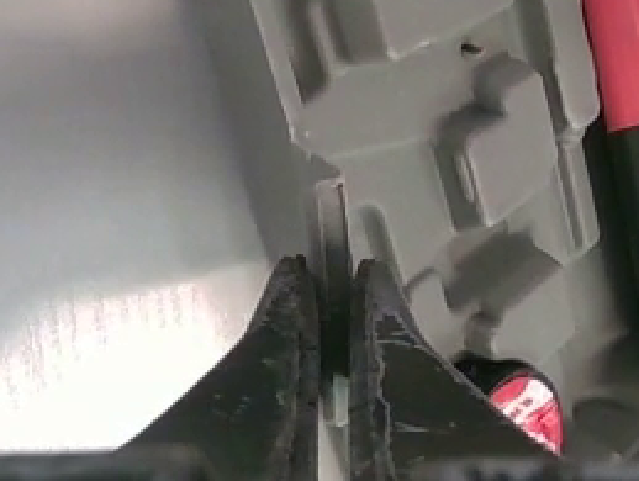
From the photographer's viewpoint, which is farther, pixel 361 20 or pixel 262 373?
pixel 361 20

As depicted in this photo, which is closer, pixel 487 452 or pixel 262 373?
pixel 487 452

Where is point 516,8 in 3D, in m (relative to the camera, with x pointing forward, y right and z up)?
(0.199, 0.042, 0.049)

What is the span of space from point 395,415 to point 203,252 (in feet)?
0.29

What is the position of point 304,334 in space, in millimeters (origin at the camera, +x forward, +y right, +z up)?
(122, -2, -12)

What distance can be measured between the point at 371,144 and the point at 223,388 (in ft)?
0.30

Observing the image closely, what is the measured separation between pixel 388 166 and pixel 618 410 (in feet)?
0.34

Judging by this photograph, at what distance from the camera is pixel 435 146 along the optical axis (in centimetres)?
19.0

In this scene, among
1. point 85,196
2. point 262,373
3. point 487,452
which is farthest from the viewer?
point 85,196

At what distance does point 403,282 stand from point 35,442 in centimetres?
7.5

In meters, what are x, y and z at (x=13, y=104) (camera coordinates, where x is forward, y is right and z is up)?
(0.146, -0.046, 0.021)

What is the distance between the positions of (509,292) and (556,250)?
0.03m

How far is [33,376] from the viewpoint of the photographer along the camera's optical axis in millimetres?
155

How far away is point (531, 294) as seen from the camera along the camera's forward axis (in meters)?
0.21

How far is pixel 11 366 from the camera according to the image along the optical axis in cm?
15.3

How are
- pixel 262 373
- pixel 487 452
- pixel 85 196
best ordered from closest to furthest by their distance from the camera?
pixel 487 452 → pixel 262 373 → pixel 85 196

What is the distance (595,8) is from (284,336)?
0.12m

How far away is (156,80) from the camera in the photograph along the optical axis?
160mm

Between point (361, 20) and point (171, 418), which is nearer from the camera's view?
point (171, 418)

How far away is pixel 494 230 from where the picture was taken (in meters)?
0.21

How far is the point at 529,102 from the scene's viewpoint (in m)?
0.19

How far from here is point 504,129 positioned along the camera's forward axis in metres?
0.19

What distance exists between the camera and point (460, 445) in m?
0.08
